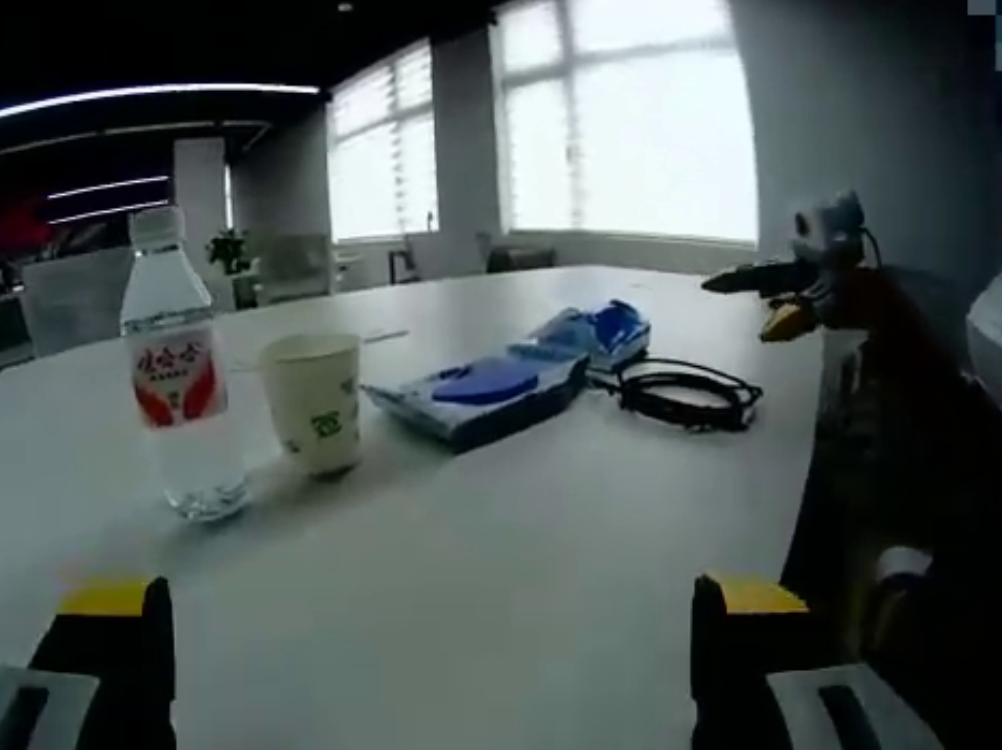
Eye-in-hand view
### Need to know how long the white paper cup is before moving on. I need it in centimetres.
Looks like 9.1 cm.

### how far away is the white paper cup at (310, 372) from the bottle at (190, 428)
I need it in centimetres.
Around 7.8 cm.

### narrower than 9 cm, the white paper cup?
yep

